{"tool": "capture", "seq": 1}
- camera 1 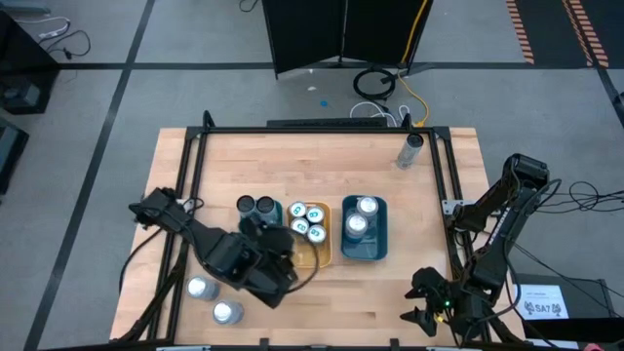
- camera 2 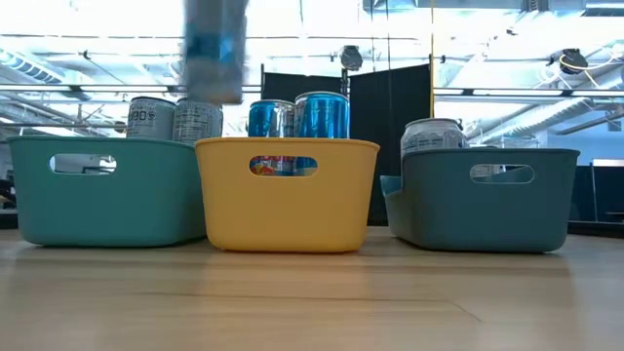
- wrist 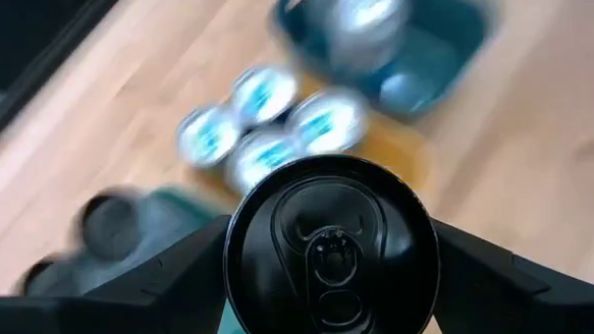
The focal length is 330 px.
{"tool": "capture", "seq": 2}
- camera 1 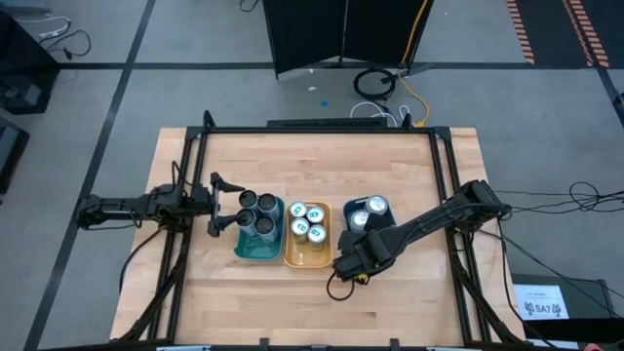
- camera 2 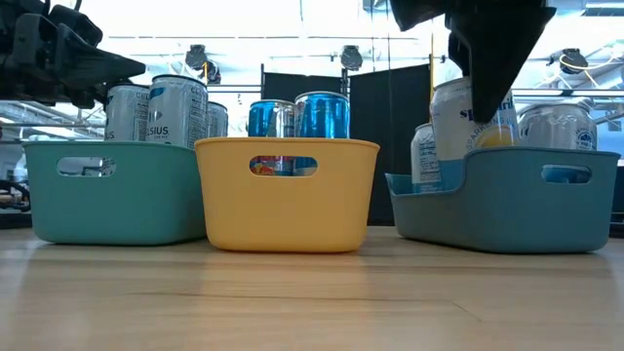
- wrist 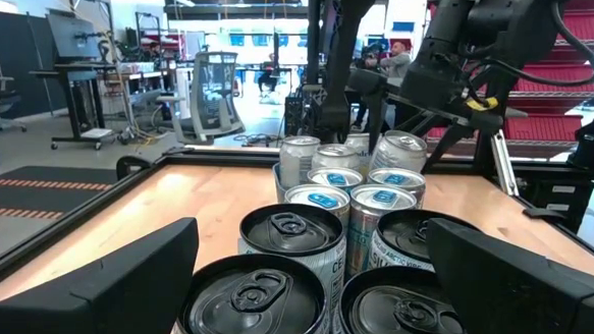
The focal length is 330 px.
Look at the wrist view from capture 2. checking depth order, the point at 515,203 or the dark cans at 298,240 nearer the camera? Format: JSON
{"value": "dark cans at 298,240"}
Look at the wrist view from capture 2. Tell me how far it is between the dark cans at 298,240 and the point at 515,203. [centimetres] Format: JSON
{"value_cm": 66.2}
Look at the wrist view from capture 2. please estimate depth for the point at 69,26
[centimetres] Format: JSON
{"value_cm": 384.8}
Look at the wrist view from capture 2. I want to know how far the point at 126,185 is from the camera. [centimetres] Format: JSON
{"value_cm": 68.3}
